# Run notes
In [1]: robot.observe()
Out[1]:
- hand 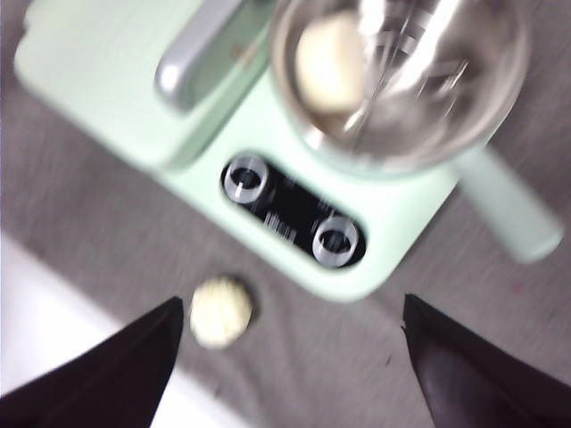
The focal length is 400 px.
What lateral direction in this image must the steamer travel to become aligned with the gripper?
left
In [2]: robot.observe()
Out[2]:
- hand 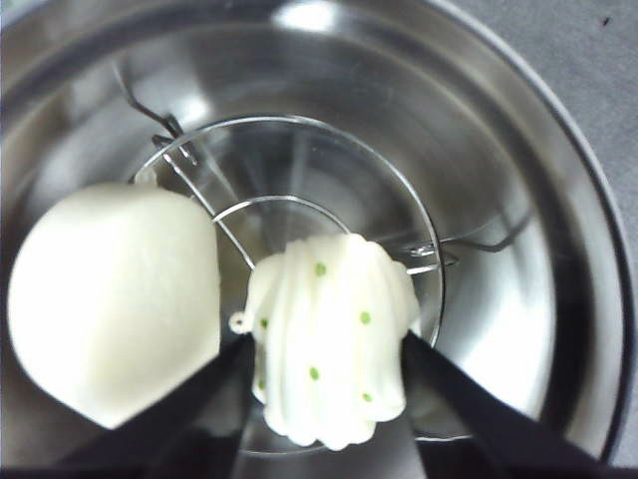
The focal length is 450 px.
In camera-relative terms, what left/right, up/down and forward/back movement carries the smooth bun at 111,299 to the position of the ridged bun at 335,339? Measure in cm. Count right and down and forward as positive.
[5.3, 1.0, 0.2]
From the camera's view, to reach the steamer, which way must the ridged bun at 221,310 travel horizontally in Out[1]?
right
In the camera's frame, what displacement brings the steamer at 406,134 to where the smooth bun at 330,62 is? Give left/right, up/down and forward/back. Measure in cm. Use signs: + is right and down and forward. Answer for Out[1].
[-5.2, -4.5, -0.9]
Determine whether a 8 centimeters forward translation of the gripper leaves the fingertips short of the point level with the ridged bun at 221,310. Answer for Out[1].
yep
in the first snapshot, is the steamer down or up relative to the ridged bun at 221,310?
up
